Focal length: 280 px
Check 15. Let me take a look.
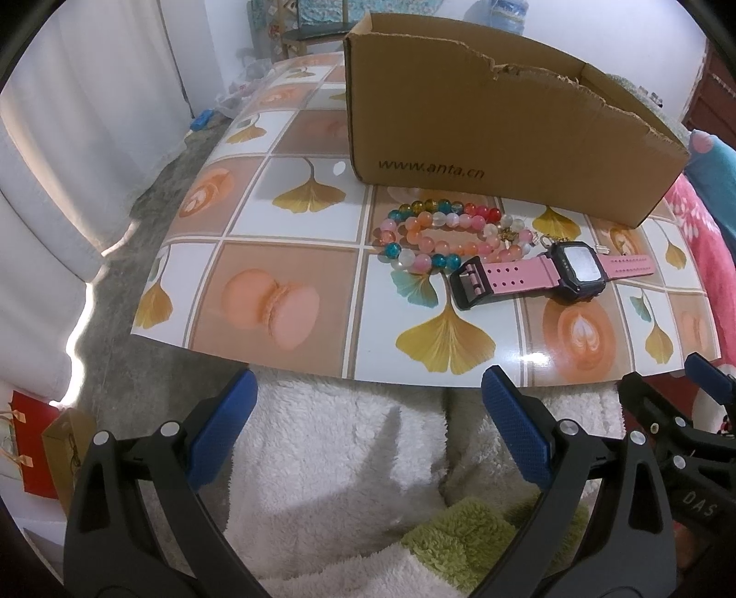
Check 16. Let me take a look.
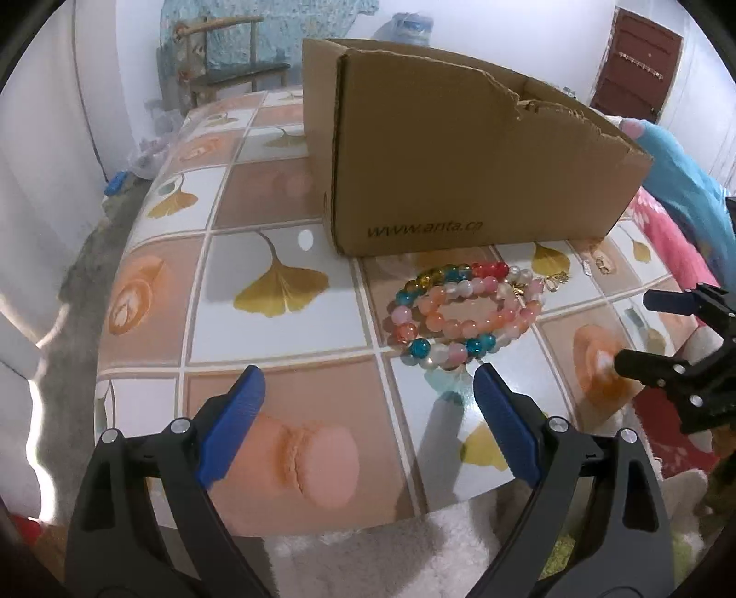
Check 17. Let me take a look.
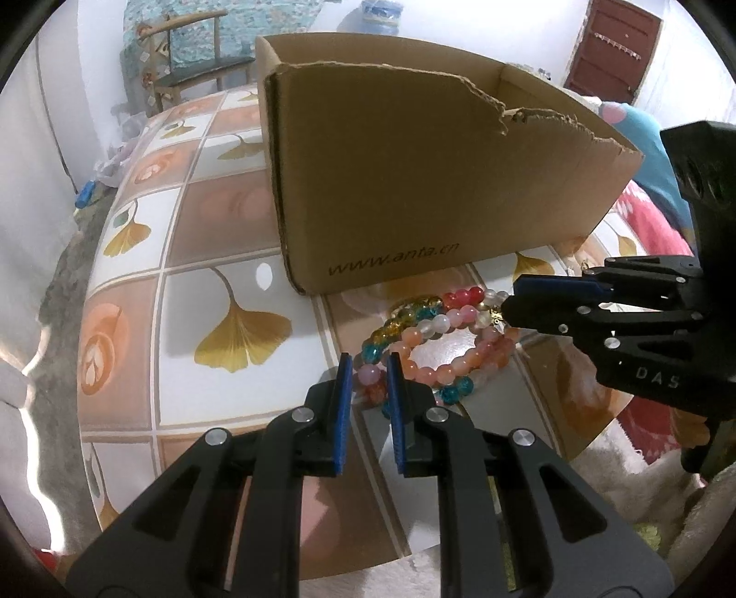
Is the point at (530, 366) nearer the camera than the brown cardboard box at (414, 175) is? no
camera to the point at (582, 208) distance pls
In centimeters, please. It's about 16.5 cm away.
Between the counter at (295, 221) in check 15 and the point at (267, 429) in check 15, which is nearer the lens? Pretty sure it's the point at (267, 429) in check 15.
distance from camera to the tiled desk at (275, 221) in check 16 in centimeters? Its depth is about 17.8 cm.
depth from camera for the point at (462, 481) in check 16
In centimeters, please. Maybe 9.7 cm.
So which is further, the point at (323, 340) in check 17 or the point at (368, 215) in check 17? The point at (323, 340) in check 17, it's more distant.
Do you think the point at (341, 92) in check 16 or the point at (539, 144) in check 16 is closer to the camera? It's the point at (341, 92) in check 16.
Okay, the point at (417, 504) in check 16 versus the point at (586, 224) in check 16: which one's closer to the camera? That's the point at (417, 504) in check 16.
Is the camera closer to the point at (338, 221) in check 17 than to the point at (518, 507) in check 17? no
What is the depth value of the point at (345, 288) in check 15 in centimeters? Its depth is about 15.6 cm.
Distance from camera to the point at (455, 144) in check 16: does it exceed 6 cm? yes
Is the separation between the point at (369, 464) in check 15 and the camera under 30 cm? yes
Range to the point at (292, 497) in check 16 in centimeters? Looks like 8.7 cm.
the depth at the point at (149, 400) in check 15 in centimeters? About 55.3 cm from the camera.
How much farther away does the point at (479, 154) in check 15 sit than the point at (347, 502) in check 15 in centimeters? 3.0 cm behind.
